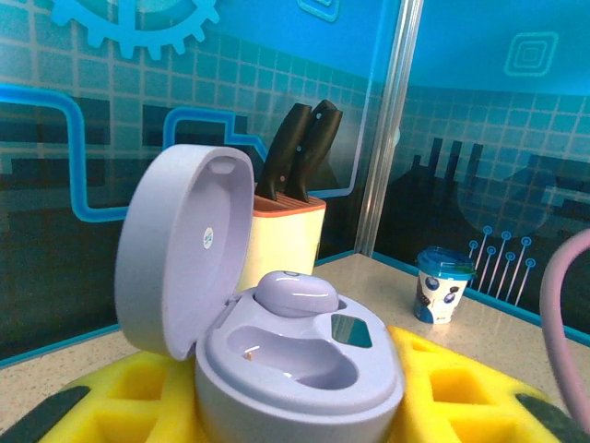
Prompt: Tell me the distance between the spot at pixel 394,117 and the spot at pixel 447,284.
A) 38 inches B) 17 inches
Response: B)

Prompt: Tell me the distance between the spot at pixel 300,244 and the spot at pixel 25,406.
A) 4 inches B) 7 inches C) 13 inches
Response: C)

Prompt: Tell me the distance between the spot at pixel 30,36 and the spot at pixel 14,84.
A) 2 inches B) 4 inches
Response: A)

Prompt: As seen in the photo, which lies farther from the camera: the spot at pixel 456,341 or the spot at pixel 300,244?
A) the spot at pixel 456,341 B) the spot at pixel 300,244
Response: A)

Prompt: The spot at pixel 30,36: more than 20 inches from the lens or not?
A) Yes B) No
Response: B)

